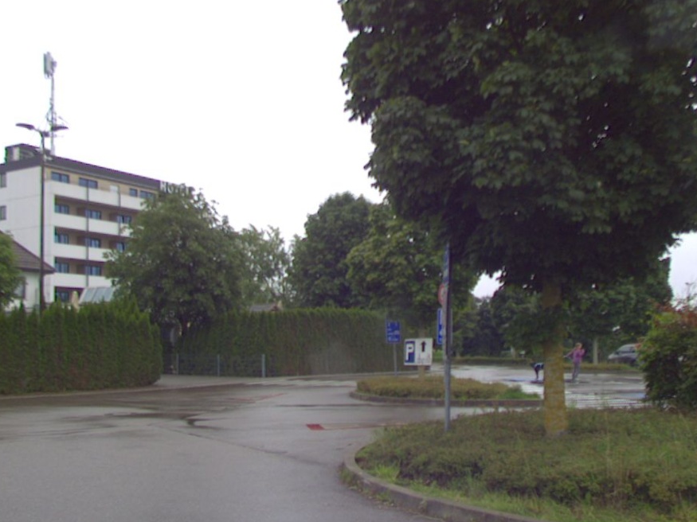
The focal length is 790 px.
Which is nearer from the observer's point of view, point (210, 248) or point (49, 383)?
point (49, 383)

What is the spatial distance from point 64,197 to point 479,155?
7500cm

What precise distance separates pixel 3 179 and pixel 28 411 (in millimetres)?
59177

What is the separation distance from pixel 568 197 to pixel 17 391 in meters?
23.7

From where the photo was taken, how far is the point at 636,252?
327 inches

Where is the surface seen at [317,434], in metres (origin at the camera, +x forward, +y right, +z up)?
(12.67, -0.51, -2.74)

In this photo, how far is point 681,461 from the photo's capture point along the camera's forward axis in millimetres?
6478

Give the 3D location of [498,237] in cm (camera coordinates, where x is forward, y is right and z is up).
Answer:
(794, 147, 22)

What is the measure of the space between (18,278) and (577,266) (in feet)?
83.5

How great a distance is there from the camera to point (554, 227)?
774 centimetres

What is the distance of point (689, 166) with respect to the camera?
7168 mm

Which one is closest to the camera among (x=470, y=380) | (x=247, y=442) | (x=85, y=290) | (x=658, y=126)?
(x=658, y=126)

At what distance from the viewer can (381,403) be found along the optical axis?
66.9ft

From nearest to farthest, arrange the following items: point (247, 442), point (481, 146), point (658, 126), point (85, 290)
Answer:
point (481, 146) < point (658, 126) < point (247, 442) < point (85, 290)

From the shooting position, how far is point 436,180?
755 cm

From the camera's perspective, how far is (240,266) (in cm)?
3658

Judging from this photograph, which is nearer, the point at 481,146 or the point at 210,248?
the point at 481,146

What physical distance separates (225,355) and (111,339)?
24.4ft

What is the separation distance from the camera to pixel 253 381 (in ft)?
112

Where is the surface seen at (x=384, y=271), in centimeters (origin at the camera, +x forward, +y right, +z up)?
(2207, 98, -31)

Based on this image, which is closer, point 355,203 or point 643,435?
point 643,435

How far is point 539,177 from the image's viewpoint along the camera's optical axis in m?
6.96

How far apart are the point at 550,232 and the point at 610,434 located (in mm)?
2053
